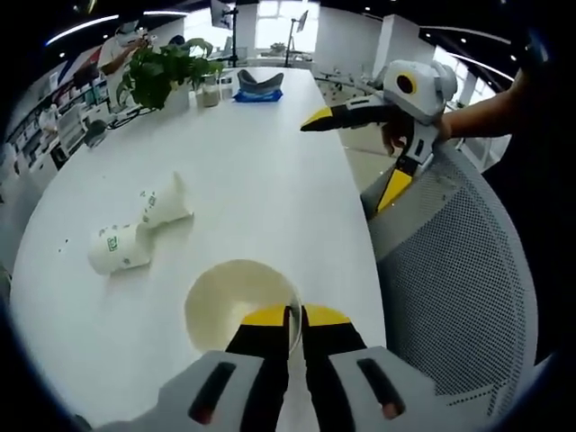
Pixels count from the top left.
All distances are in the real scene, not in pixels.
Question: How much is the distance from the point at 393,215 to the point at 247,234? Roughly is fine. Don't use digits.
Answer: Twenty-three centimetres.

Question: Kindly provide the distance between the point at 287,61 and the point at 316,57. Roughly is fine. Don't use digits.
Answer: Two hundred twenty-four centimetres.

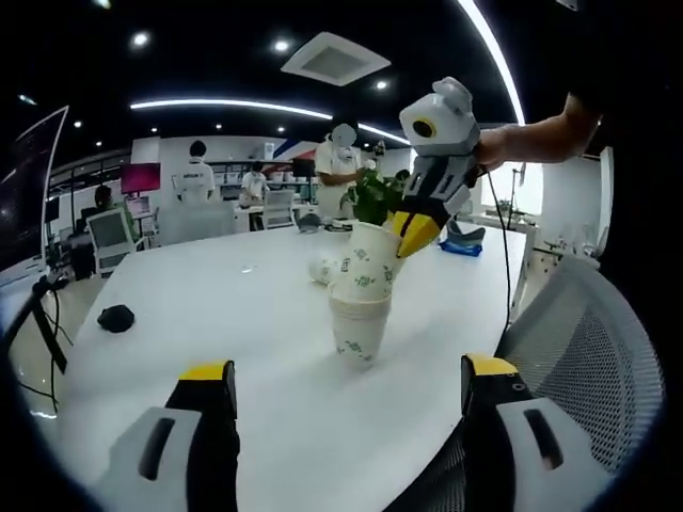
Question: How much is the distance from the point at 473,268 to the point at 361,62? Roughly is fine. Don't use digits.
Answer: Two hundred forty-nine centimetres.

Question: Kindly provide the distance between the point at 380,216 and the point at 247,338. Roughly is fine. Don't use digits.
Answer: Seventy-two centimetres.

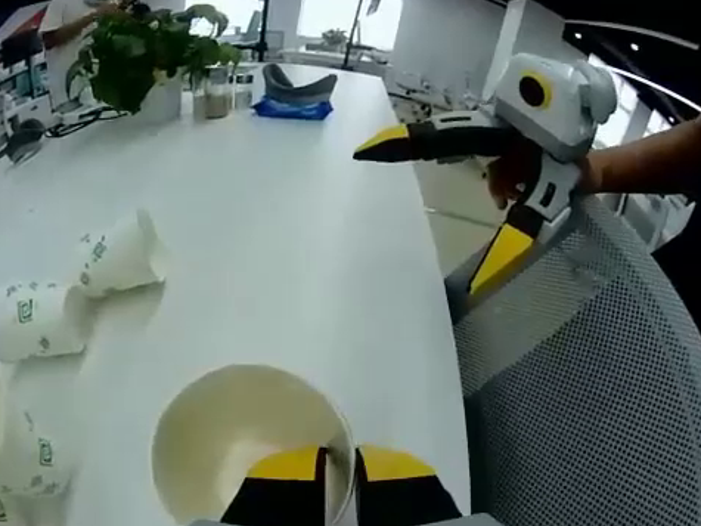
Question: How much is the distance from the point at 225,192 to the point at 375,432? Roughly is fine. Don't use digits.
Answer: Thirty-three centimetres.

Question: Kindly provide the distance between the point at 216,313 and the point at 189,155. Roughly is fine. Don't use digits.
Answer: Thirty-four centimetres.

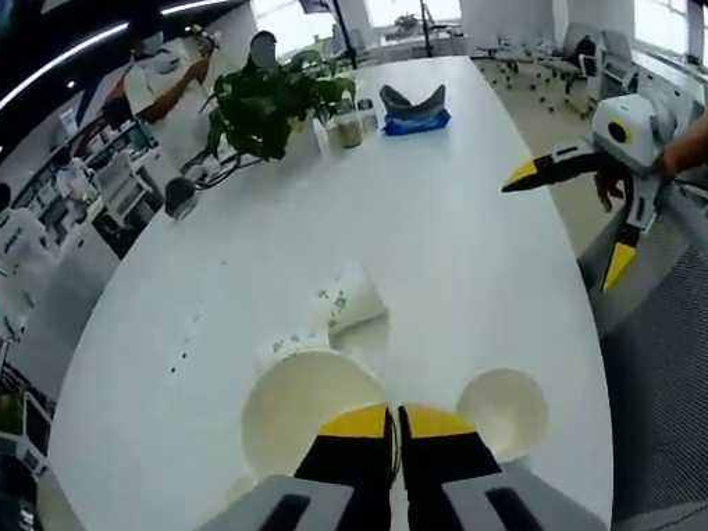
Question: How much is the distance from the point at 604,359 to the point at 415,53? Roughly is fine. Don't use digits.
Answer: Three hundred forty centimetres.

Question: Kindly provide the distance between the point at 570,131 and the point at 394,320. Roughly is fine. Don't use digits.
Answer: Two hundred seventy-seven centimetres.

